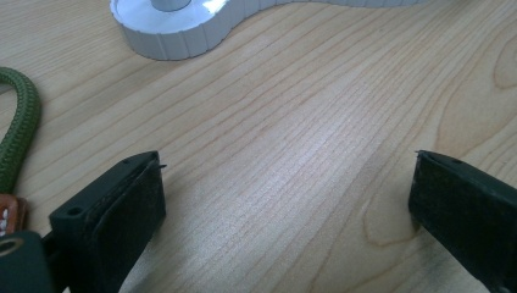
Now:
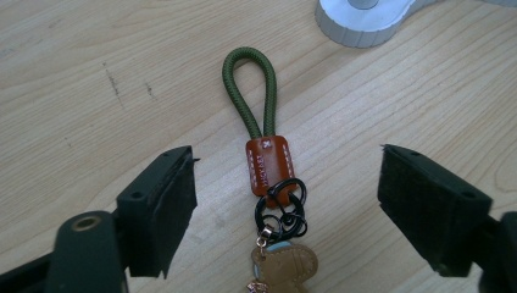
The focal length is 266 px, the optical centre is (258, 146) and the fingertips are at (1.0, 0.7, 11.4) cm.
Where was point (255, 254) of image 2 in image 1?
out of view
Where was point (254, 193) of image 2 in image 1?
out of view
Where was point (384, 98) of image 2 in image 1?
[201, 121]
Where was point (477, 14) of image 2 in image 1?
[323, 15]
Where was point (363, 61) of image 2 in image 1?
[177, 76]
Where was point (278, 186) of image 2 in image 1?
out of view
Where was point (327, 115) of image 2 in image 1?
[112, 153]
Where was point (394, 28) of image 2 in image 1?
[209, 30]
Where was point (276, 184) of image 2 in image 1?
out of view
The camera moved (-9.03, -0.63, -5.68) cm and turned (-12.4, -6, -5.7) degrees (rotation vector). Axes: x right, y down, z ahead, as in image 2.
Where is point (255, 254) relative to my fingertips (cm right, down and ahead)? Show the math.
Same point in image 1: out of view, so can't triangulate
Depth: about 14.4 cm
Right of the camera = (x - centre x) * depth / focal length = (255 - 258) * 14.4 / 266 = -0.2 cm
Down from the camera = (y - centre y) * depth / focal length = (254 - 146) * 14.4 / 266 = 5.8 cm
Offset = (right, down, depth) - fingertips = (-0.2, 5.8, 14.4) - (1.0, 0.7, 11.4) = (-1.2, 5.1, 3.0) cm
Between the fingers? no
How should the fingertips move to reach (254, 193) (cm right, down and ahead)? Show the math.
Same point in image 1: out of view, so can't triangulate
Depth: about 15.1 cm
Right of the camera = (x - centre x) * depth / focal length = (254 - 258) * 15.1 / 266 = -0.2 cm
Down from the camera = (y - centre y) * depth / focal length = (193 - 146) * 15.1 / 266 = 2.7 cm
Offset = (right, down, depth) - fingertips = (-0.2, 2.7, 15.1) - (1.0, 0.7, 11.4) = (-1.2, 2.0, 3.7) cm
Between the fingers? no
